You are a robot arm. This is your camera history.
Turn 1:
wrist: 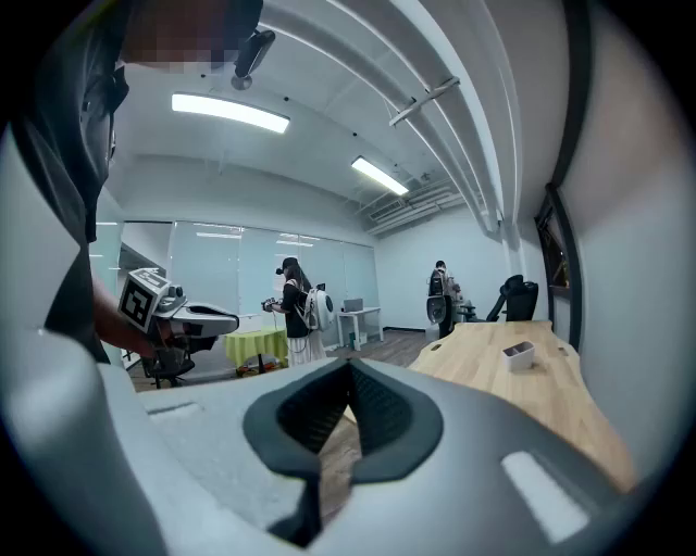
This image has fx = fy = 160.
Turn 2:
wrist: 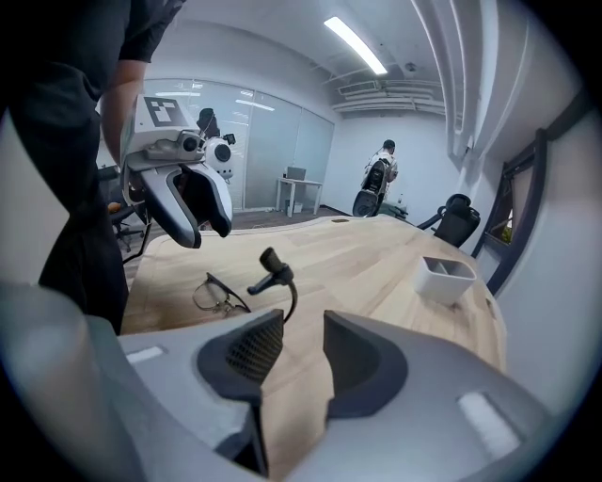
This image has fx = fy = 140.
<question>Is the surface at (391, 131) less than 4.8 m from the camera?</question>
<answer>Yep</answer>
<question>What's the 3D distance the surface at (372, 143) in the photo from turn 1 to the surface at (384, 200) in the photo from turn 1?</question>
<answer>1.71 m</answer>
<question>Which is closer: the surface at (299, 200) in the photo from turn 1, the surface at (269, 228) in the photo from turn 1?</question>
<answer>The surface at (269, 228) in the photo from turn 1</answer>
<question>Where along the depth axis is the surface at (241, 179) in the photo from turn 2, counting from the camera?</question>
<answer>2.53 m</answer>
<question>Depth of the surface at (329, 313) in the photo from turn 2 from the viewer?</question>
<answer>0.10 m</answer>
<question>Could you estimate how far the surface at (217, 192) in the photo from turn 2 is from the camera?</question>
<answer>0.16 m</answer>
